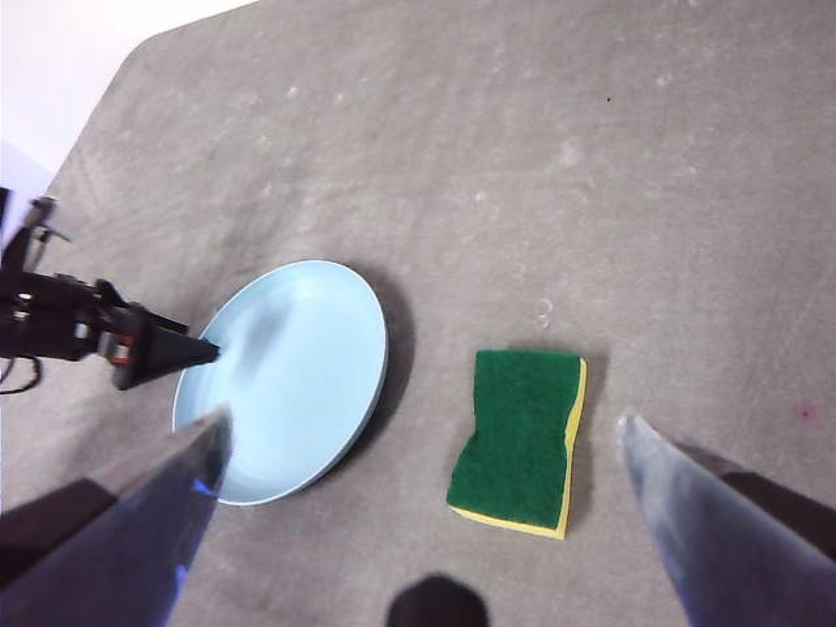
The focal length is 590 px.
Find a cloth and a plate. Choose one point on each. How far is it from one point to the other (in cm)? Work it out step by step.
Cloth: pixel (521, 438), depth ≈ 33.8 cm
Plate: pixel (294, 372), depth ≈ 47.6 cm
Difference in the image plane ≈ 16.3 cm
Depth difference = 47.6 - 33.8 = 13.8 cm
Total distance = √(difference in the image plane² + depth difference²) = √(16.3² + 13.8²) = 21.4 cm
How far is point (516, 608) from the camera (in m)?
0.331
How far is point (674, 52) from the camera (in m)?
0.451
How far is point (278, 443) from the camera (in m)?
0.451
